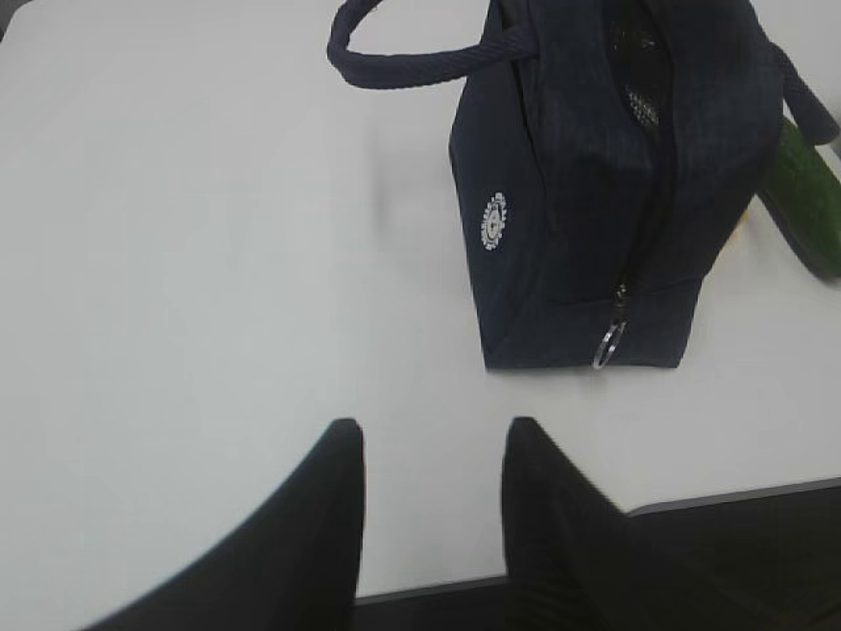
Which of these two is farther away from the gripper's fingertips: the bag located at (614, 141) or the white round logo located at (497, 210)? the white round logo
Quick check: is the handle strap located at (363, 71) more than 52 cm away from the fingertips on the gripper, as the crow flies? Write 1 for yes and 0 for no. 0
